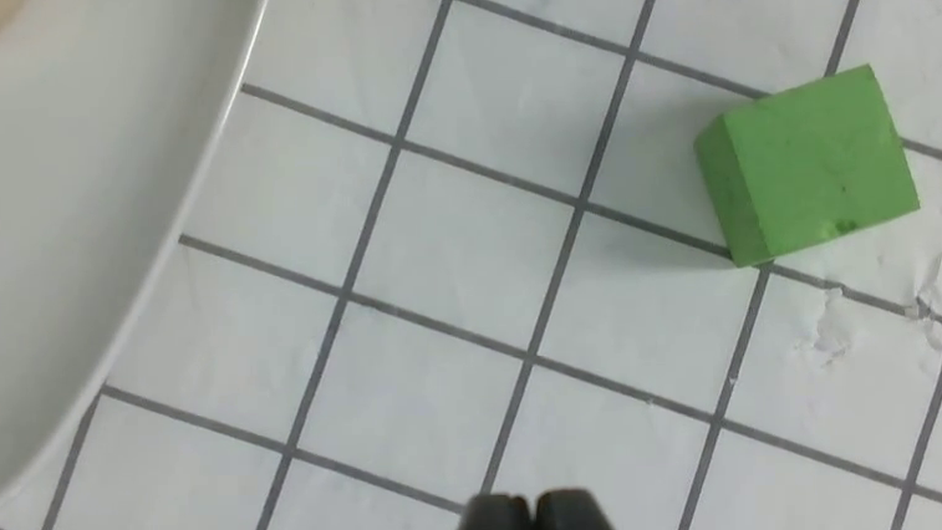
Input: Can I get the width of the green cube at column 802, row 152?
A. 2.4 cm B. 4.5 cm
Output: B.
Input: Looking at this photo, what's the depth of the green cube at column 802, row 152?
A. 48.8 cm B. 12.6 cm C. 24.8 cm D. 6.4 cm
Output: C.
